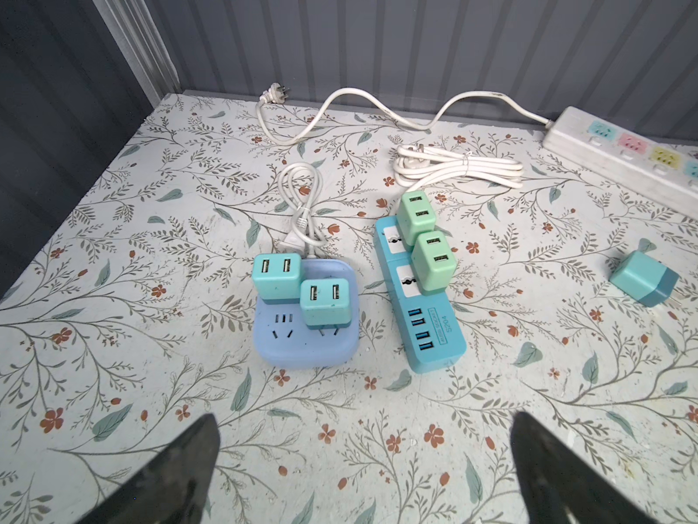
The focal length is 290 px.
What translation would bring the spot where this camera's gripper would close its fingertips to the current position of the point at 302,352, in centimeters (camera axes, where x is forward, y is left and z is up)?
(16.8, 4.4, -2.3)

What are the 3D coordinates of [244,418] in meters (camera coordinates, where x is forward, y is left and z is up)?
(0.264, 0.091, -0.129)

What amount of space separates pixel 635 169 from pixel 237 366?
1.770 feet

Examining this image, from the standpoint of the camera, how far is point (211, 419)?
9.5cm

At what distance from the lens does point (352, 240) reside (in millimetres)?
362

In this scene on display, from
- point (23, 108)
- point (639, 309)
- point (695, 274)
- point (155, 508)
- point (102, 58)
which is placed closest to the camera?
point (155, 508)

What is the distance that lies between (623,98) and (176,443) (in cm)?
67.4

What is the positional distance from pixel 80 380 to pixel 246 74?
48.1 cm

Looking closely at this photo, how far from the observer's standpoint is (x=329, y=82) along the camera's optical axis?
513 millimetres

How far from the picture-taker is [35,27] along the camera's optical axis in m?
0.369

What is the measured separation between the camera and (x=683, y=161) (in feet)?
1.239

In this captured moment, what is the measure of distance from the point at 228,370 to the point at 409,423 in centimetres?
17.5

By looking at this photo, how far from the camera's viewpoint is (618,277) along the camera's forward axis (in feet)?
1.018

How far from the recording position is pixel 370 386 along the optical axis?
0.275 meters

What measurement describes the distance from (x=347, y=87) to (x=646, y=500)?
1.961ft

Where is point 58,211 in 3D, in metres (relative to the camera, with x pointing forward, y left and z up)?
(0.414, 0.388, 0.063)

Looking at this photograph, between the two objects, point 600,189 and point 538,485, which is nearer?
point 538,485

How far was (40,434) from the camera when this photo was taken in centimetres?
26.3

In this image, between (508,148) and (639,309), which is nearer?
(639,309)

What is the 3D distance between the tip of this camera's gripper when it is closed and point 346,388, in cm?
19.0

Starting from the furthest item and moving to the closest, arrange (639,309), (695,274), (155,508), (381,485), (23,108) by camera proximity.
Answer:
(23,108), (695,274), (639,309), (381,485), (155,508)

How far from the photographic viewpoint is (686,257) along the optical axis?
337 millimetres

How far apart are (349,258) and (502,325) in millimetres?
180

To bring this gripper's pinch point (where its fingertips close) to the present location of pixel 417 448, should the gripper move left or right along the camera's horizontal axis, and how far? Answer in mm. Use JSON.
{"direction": "right", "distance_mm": 55}

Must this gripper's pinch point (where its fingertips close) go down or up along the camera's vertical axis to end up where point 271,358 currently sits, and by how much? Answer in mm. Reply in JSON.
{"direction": "down", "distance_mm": 28}

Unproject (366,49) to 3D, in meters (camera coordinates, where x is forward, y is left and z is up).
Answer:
(0.462, -0.028, 0.312)

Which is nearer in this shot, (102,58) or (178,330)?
(178,330)
